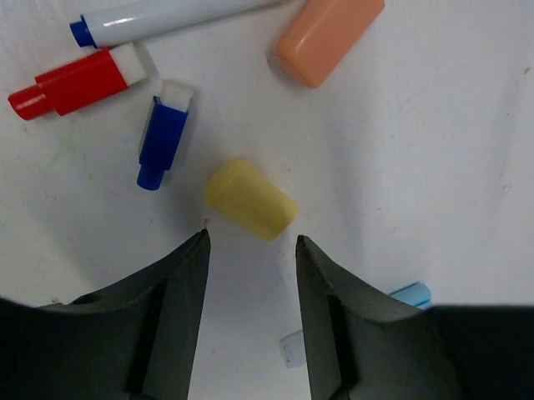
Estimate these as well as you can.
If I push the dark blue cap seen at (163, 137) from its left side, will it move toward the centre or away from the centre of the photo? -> toward the centre
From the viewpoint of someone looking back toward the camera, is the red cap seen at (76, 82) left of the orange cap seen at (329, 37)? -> no
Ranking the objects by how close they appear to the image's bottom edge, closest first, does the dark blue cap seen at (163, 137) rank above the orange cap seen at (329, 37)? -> yes
